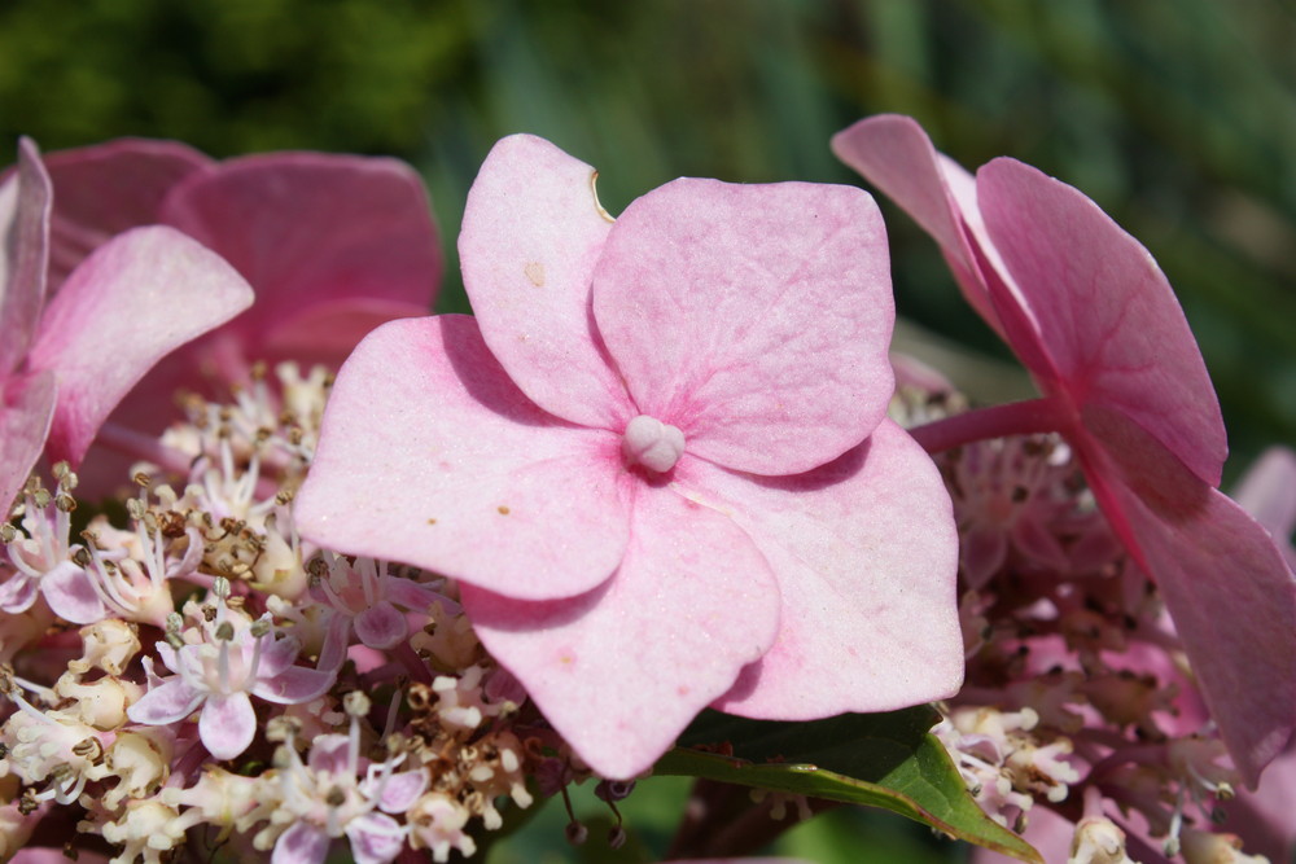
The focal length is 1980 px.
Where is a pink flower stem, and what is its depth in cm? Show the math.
Pixel: (992, 424)
Opposite edges: (914, 438), (1063, 411)
Apparent size = √((1063 − 914)² + (438 − 411)²) = 151 px
True size ≈ 1.0 cm
Depth = focal length × true size / apparent size = 1980 × 1.0 / 151 = 13.1 cm
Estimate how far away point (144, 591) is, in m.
0.117
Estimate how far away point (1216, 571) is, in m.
0.117
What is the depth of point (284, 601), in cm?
11.7
